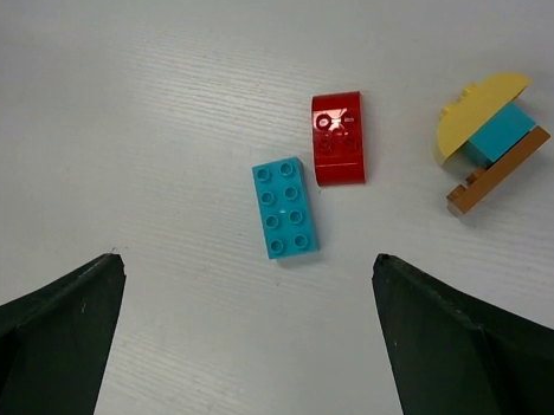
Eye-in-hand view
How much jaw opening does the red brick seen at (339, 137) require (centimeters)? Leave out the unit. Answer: 3.1
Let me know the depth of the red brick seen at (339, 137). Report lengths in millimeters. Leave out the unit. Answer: 299
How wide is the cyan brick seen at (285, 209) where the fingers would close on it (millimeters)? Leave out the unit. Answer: 31
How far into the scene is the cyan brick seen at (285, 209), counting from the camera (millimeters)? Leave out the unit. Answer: 305
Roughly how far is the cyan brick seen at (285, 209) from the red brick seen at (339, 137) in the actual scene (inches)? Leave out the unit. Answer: 2.3
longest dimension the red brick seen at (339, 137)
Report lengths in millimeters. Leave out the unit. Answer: 60
